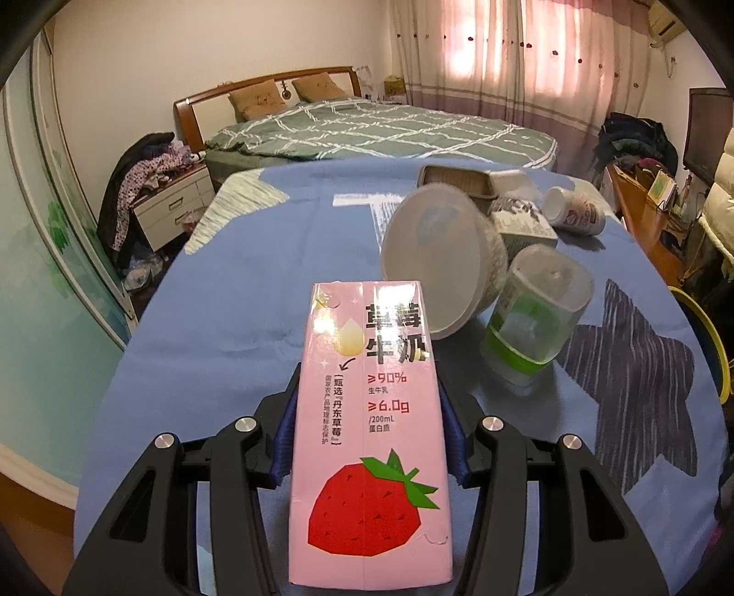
| viewer distance to the milk carton at (371,436) | 3 inches |
| est. distance the milk carton at (371,436) to the surface at (187,117) | 93 inches |
| Distance (the surface at (324,392), the surface at (425,522)) | 2 inches |
| range to the surface at (496,80) | 78 inches |
